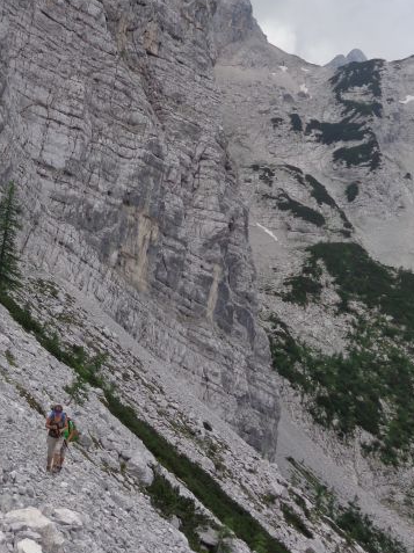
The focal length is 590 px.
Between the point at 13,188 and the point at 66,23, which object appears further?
the point at 66,23

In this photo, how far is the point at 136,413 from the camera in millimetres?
37061

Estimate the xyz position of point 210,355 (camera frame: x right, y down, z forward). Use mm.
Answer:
(87, 8267, 65791)

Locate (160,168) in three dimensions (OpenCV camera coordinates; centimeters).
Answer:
(-540, -1243, 6645)

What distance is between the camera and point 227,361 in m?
67.6

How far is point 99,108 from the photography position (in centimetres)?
6301

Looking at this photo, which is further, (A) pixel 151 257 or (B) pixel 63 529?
(A) pixel 151 257

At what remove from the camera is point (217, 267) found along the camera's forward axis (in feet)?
229

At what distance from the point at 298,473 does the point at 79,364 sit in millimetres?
47812

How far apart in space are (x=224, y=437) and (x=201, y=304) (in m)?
21.6

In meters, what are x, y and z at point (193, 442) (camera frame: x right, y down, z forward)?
(-1.13, 10.84, 40.89)

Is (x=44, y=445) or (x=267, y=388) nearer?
(x=44, y=445)

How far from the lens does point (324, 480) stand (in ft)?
259

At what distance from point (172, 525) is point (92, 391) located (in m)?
9.68

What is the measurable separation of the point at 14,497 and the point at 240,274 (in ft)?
227

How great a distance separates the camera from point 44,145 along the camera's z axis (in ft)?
185

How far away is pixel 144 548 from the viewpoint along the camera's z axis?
47.2 feet

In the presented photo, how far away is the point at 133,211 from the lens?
62.3m

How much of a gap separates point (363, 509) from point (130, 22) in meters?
67.5

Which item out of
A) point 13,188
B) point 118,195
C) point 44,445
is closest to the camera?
point 44,445

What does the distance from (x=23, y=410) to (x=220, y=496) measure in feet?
64.4

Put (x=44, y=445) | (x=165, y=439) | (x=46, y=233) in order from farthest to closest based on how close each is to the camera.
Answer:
(x=46, y=233)
(x=165, y=439)
(x=44, y=445)

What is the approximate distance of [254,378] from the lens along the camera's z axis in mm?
73451
